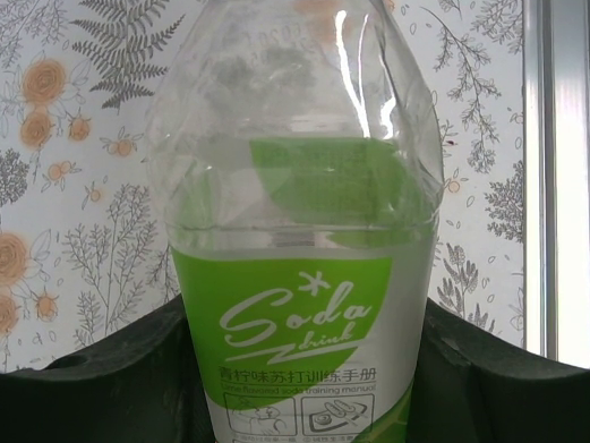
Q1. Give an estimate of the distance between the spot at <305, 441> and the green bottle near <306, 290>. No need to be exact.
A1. Best guess: 41 mm.

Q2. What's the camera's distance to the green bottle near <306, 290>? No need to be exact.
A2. The camera is 78 mm from the green bottle near <306, 290>.

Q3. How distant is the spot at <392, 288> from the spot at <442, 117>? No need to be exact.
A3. That's roughly 253 mm.

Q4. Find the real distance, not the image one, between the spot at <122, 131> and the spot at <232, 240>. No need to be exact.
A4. Best guess: 306 mm.

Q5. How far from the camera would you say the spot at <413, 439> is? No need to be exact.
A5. Close to 104 mm.

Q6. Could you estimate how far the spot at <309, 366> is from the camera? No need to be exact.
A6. It's roughly 87 mm from the lens.

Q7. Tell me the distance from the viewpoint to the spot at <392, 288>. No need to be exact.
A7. Maybe 81 mm.

